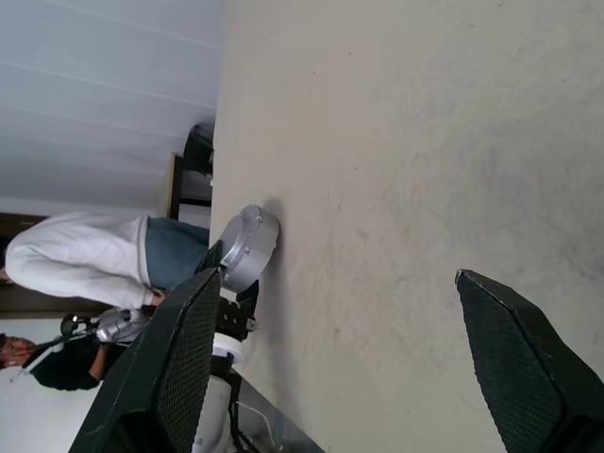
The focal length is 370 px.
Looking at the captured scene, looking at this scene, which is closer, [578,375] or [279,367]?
[578,375]

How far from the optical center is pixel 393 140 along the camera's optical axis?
0.22m

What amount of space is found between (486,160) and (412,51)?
9.1 centimetres

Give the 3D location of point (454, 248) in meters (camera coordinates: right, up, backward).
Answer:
(0.073, -0.011, -0.173)

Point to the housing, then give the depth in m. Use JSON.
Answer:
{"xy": [246, 246], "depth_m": 0.349}

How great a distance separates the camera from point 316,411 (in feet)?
0.91

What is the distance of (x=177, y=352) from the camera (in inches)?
2.73

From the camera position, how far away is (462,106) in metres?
0.18

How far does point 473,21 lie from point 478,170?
7.4 cm

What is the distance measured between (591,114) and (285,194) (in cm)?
26.8

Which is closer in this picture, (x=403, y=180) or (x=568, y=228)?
(x=568, y=228)

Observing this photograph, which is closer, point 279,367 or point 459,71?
point 459,71

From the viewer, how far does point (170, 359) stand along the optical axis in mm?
66

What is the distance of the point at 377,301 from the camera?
0.737 feet

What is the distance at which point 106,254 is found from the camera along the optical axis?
3.577 ft

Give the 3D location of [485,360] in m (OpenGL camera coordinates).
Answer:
(0.045, -0.033, -0.088)

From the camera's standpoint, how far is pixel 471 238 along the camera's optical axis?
0.537 ft

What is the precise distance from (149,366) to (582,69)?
16.3 cm
